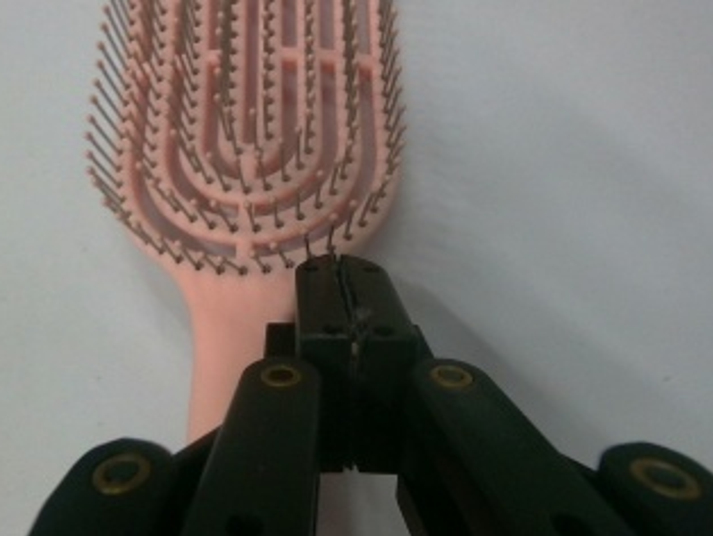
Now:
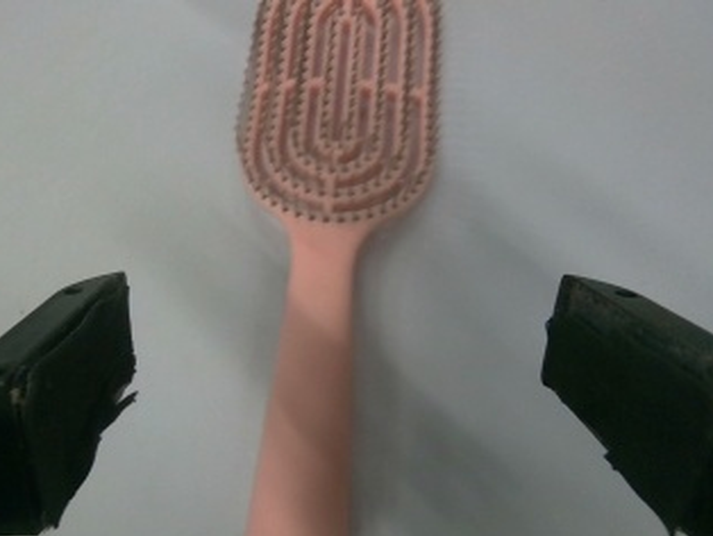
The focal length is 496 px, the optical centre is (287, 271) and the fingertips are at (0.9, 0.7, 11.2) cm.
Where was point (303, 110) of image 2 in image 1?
[198, 99]
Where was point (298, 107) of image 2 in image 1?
[192, 97]
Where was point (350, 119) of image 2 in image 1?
[269, 107]
